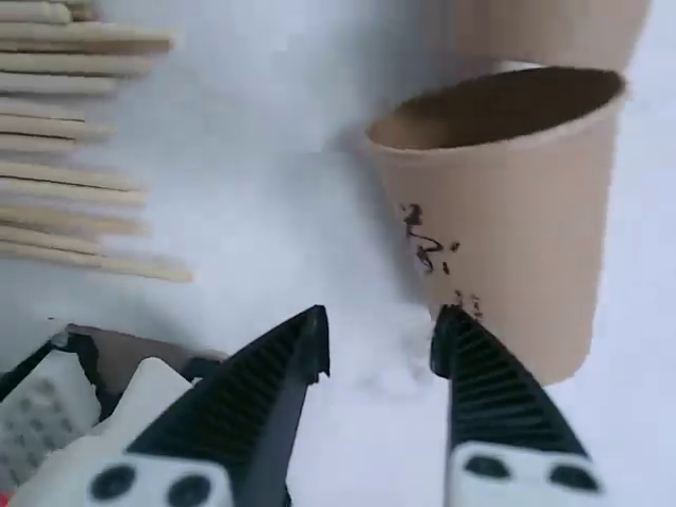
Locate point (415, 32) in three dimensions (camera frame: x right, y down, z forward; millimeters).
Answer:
(30, -77, 174)

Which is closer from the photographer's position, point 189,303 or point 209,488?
point 209,488

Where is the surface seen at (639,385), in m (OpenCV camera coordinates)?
(0.152, 0.069, 0.238)

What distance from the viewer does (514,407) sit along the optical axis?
9.1 centimetres

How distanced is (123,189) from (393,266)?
0.360 feet

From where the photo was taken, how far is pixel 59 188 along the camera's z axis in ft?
0.568

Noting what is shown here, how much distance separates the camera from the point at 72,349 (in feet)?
0.598

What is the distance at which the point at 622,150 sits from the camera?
0.200m

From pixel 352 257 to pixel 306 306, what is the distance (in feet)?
0.094

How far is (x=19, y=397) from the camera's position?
0.162 m

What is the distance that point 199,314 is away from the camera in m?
0.197

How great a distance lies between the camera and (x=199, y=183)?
181 mm

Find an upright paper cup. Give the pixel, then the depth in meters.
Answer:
(507,201), 0.126 meters

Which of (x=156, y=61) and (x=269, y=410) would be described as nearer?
(x=269, y=410)

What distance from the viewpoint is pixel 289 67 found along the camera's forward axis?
173 millimetres

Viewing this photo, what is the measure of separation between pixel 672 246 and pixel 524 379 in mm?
167

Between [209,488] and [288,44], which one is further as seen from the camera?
[288,44]

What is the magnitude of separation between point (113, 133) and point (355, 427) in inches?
6.35
